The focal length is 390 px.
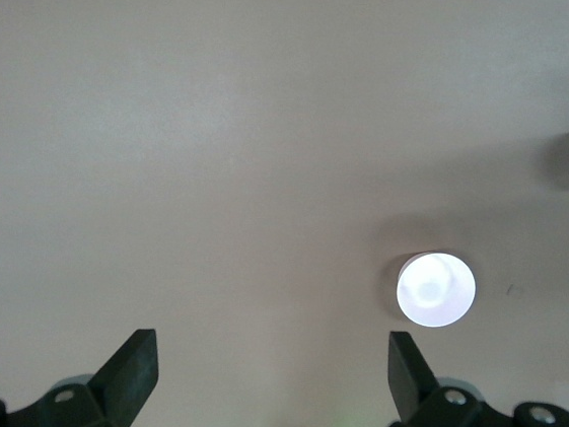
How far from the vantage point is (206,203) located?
63.5 centimetres

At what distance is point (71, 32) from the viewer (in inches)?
23.39

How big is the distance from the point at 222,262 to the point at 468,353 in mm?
443

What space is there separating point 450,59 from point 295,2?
24.4 centimetres

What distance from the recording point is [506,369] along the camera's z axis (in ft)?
2.169

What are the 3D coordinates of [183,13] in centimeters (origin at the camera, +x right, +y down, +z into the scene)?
(-15.0, -29.6, 57.8)

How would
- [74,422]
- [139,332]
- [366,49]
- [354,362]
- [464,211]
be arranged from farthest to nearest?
1. [354,362]
2. [464,211]
3. [366,49]
4. [139,332]
5. [74,422]

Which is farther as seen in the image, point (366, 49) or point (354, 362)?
point (354, 362)

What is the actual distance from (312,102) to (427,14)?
0.683ft

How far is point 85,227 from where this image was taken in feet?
2.153

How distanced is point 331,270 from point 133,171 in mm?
355

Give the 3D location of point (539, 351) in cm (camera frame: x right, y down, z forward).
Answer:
(43.2, 23.4, 65.1)

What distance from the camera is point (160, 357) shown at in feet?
2.285

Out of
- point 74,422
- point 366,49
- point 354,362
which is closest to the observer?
point 74,422

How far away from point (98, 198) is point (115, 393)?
22.98 inches

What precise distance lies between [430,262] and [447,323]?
10.0cm

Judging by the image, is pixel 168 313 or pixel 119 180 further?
pixel 168 313

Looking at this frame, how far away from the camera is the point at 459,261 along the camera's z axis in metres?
0.597

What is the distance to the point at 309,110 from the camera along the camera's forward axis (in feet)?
1.954

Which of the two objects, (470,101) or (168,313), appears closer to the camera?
(470,101)

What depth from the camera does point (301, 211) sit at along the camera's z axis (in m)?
0.628

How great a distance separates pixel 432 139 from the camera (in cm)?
59.3

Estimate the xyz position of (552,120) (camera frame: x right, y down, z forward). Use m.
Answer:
(0.406, -0.141, 0.575)
